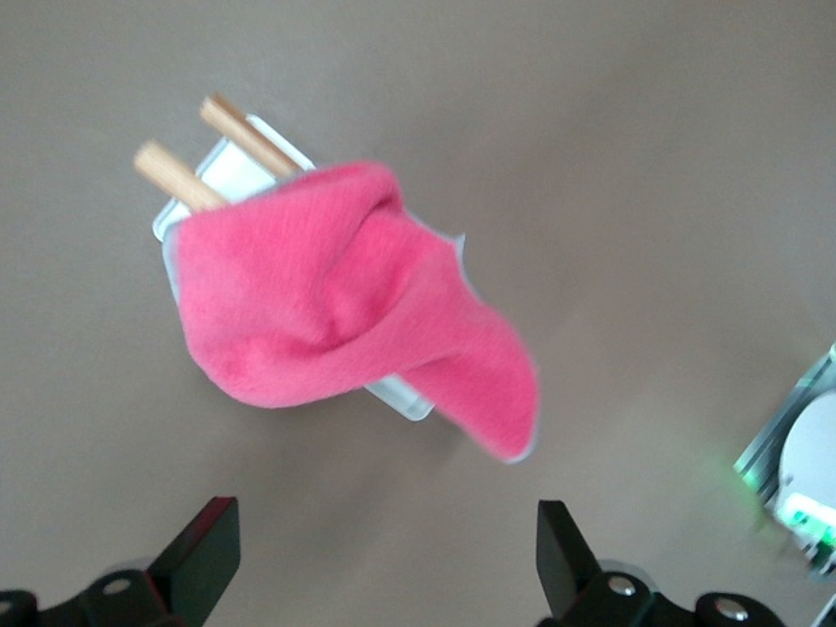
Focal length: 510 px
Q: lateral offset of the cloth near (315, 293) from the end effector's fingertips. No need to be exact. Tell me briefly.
For the cloth: 4 centimetres to the left.
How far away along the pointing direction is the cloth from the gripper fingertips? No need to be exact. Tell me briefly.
7 centimetres forward.
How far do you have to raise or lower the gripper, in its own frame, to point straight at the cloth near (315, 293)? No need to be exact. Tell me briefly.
The gripper should go 7 centimetres up.
